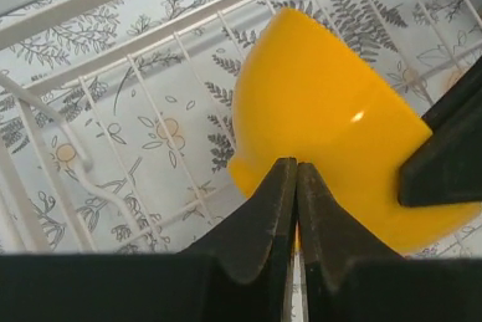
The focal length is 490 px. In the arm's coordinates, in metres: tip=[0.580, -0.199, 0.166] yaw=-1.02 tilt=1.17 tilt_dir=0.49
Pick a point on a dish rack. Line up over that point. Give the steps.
Dish rack: at (100, 152)
Going straight down, the gripper lands at: (264, 212)
Offset right in the image ≈ -0.096 m
Offset up in the image ≈ 0.032 m
Image right, in the arm's axes = (cos(yaw), sin(yaw)) = (cos(-1.02), sin(-1.02)) = (0.523, -0.852)
Image up, in the arm's axes = (-sin(yaw), cos(yaw)) = (0.852, 0.523)
Move = offset right * image right + offset up * image up = -0.096 * (0.523, -0.852) + 0.032 * (0.852, 0.523) = (-0.023, 0.099) m
Target = tip + move = (0.580, -0.199) + (-0.023, 0.099) = (0.557, -0.100) m
Distance to move = sqrt((-0.023)^2 + 0.099^2) = 0.102 m
Lined up before moving (within 0.02 m)? 0.102 >= 0.02, so no
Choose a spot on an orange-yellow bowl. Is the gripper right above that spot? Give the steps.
Orange-yellow bowl: at (312, 102)
Going straight down, the gripper lands at: (264, 212)
Offset right in the image ≈ 0.004 m
Offset up in the image ≈ 0.020 m
Image right, in the arm's axes = (cos(yaw), sin(yaw)) = (cos(-1.02), sin(-1.02)) = (0.523, -0.852)
Image up, in the arm's axes = (-sin(yaw), cos(yaw)) = (0.852, 0.523)
Move = offset right * image right + offset up * image up = 0.004 * (0.523, -0.852) + 0.020 * (0.852, 0.523) = (0.019, 0.007) m
Target = tip + move = (0.580, -0.199) + (0.019, 0.007) = (0.599, -0.192) m
Distance to move = sqrt(0.019^2 + 0.007^2) = 0.02025 m
Lined up (within 0.02 m)? 0.02025 >= 0.02, so no
